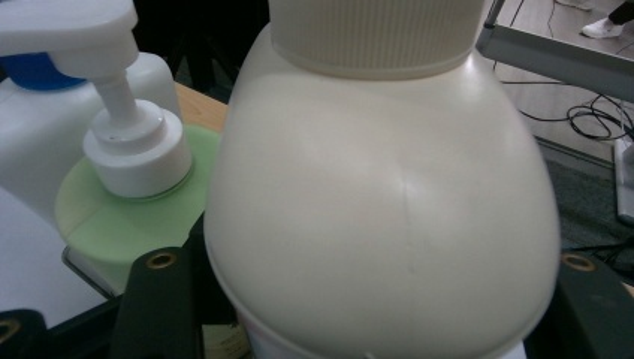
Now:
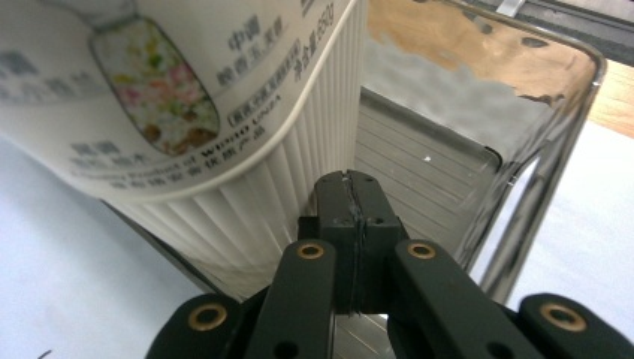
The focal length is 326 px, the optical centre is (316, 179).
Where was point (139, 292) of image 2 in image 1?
out of view
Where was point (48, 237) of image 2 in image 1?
out of view
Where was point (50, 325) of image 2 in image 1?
out of view
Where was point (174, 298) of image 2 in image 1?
out of view
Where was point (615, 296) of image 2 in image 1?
out of view
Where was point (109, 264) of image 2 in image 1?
out of view
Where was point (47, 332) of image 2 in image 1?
out of view
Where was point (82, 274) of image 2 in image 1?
out of view
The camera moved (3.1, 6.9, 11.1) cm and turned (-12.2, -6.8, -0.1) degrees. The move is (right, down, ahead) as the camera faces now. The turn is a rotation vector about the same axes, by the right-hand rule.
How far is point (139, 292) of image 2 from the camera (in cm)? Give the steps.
Match in image 1: out of view, so can't triangulate
Depth by eye ≈ 16.2 cm
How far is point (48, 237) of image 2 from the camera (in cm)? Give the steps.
Match in image 1: out of view, so can't triangulate
Depth by eye ≈ 17.8 cm
